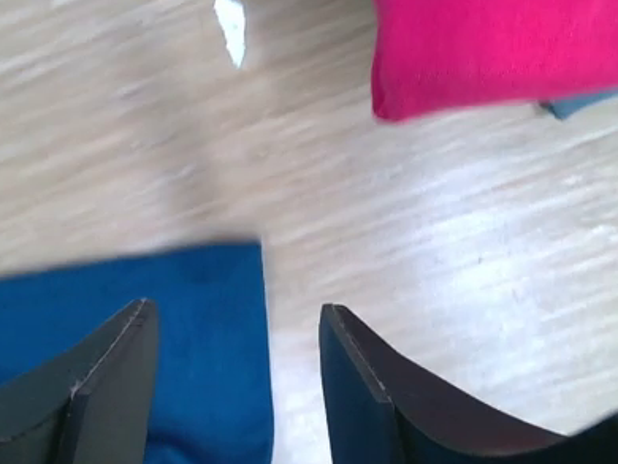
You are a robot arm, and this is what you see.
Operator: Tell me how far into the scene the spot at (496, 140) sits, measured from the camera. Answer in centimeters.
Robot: 26.3 centimeters
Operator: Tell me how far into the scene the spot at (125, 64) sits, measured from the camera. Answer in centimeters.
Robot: 25.3 centimeters
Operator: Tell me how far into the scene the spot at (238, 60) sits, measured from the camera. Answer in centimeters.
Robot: 25.5 centimeters
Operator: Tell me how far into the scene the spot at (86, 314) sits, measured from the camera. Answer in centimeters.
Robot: 26.6 centimeters
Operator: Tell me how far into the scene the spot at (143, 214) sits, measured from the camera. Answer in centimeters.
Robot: 26.1 centimeters
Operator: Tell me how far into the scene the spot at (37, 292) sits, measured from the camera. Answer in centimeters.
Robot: 26.3 centimeters
